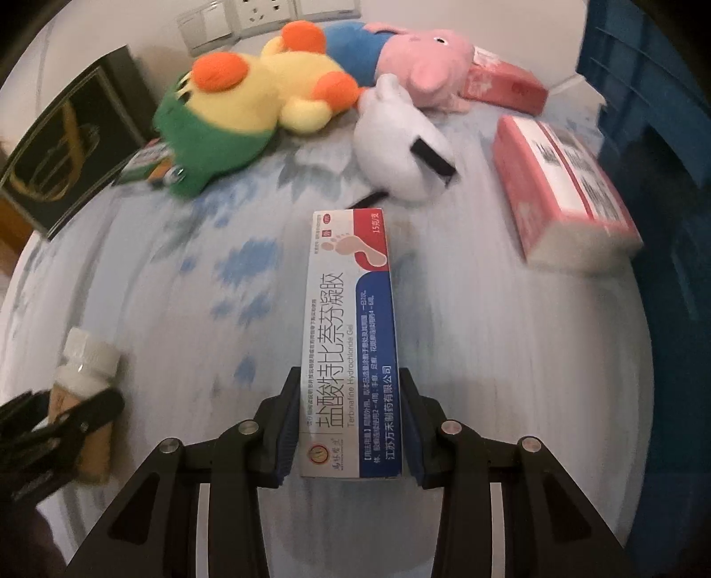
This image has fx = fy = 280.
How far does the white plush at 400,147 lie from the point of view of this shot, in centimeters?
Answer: 13.2 centimeters.
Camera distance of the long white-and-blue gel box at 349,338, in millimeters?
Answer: 112 millimeters, roughly.
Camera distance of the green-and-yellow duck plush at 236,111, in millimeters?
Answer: Its depth is about 152 millimeters.
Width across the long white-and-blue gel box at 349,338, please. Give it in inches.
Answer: Looks like 1.5 inches.
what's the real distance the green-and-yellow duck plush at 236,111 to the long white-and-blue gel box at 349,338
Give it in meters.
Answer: About 0.181 meters.
